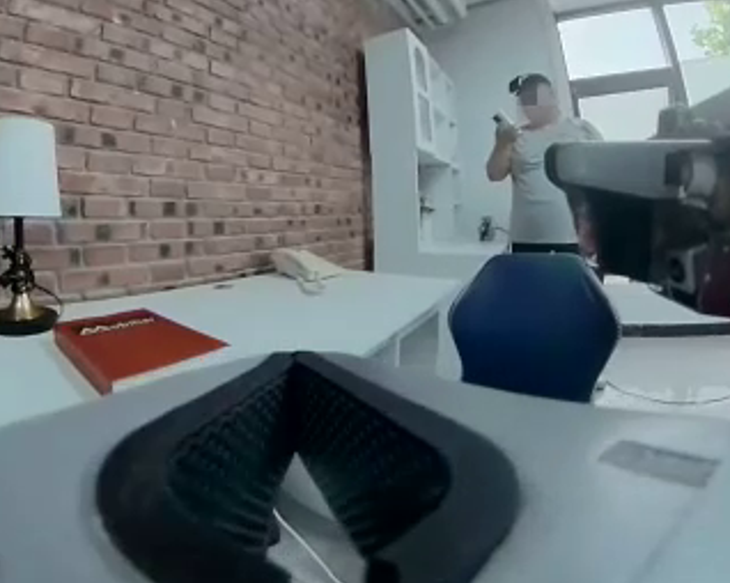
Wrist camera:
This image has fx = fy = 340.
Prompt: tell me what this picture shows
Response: it's a wide-angle view of a bright office with a brick wall and white furniture, with a person standing at the back and dark equipment close to the camera.

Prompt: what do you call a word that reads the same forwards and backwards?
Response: it's called a palindrome.

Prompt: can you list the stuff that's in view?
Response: there's a lamp, a red book, a phone, white desks, a blue chair, a white cabinet, a brick wall, windows, a person and some dark gripper or robot parts.

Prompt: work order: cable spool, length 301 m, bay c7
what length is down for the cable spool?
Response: 301 m

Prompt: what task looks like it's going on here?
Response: it's not clear, but someone wearing a headset is standing and holding up a device near some robot equipment, maybe controlling or recording it.

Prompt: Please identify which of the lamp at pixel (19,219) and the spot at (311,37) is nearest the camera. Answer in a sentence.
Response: The lamp at pixel (19,219) sits closer.

